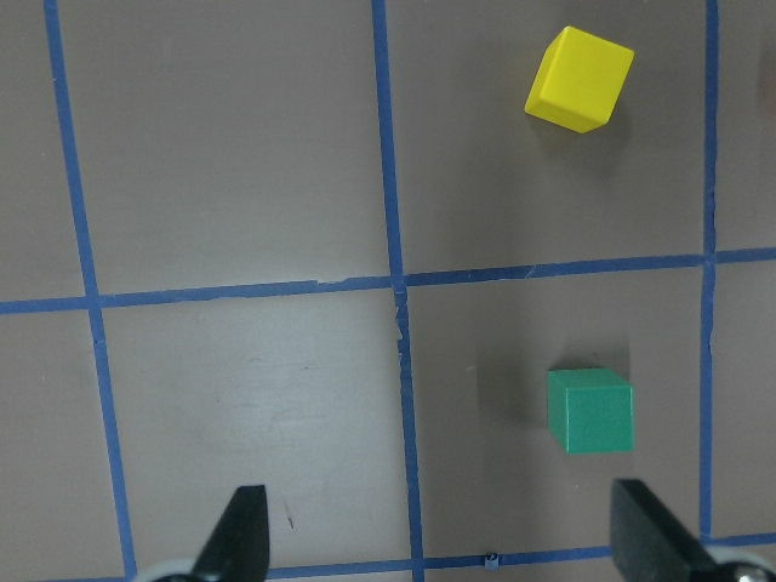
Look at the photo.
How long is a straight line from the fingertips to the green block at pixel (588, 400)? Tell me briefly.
About 27.0 centimeters.
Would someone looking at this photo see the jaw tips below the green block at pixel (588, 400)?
Yes.
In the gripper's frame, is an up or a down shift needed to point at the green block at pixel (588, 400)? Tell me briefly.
Move the gripper down.
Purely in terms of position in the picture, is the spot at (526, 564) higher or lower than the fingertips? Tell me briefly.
In the picture, the spot at (526, 564) appears lower than the fingertips.
